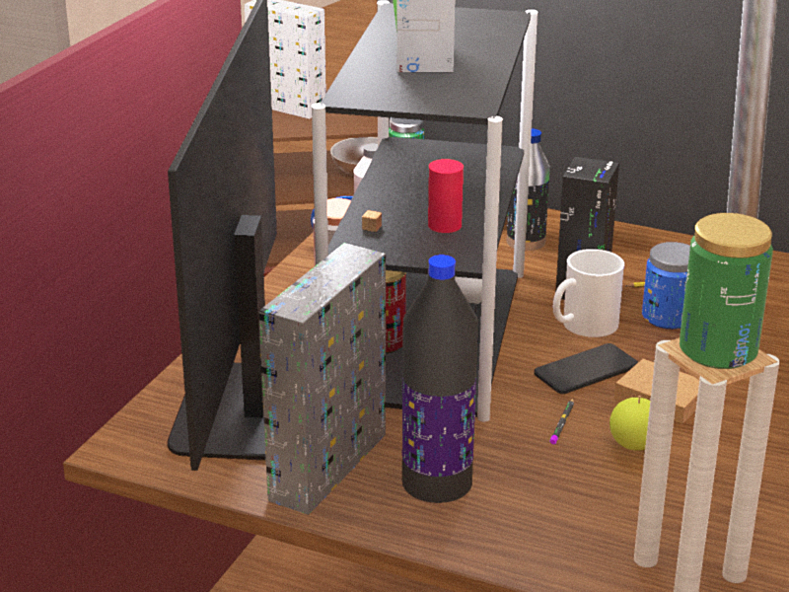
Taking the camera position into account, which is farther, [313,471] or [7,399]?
[7,399]

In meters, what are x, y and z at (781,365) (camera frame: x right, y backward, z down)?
(0.548, -2.085, 0.098)

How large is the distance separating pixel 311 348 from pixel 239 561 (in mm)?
1473

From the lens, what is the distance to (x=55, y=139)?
2172 millimetres

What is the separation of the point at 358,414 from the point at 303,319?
0.745 feet

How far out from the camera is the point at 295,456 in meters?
1.748

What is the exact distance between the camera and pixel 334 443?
1799 mm

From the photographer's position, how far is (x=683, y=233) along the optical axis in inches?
98.21

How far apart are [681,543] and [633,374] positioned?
42.9 centimetres

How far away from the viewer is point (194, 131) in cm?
157.0

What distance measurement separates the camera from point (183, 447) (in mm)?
1887

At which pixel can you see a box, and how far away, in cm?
(586, 210), 216.6 cm

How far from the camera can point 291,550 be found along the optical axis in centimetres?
308.8

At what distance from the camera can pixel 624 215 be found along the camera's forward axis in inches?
99.39

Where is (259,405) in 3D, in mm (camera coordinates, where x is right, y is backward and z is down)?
(-177, -1937, 143)

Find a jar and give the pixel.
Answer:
(726, 290)

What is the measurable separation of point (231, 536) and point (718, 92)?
53.21 inches

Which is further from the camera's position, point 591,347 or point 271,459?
point 591,347
